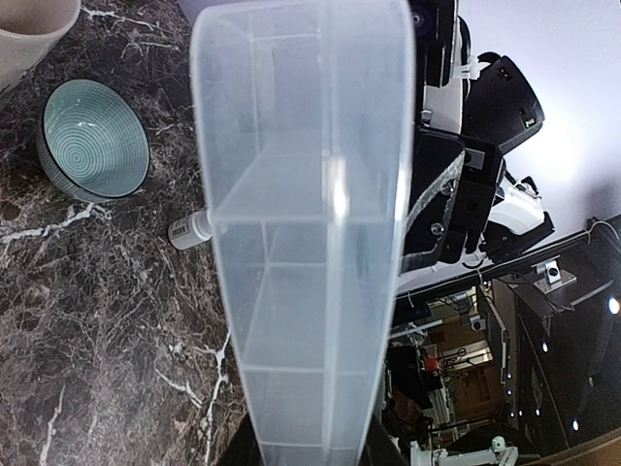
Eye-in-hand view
Give me the depth of the spot at pixel (481, 440). 200.5 cm
Work out how far the spot at pixel (566, 232) is from the spot at pixel (176, 67). 98.0 cm
Which is the far one, the spot at pixel (329, 284) or the spot at pixel (114, 364)? the spot at pixel (114, 364)
I need to know which of the spot at pixel (566, 232) and the spot at pixel (184, 84) is farther from the camera. the spot at pixel (566, 232)
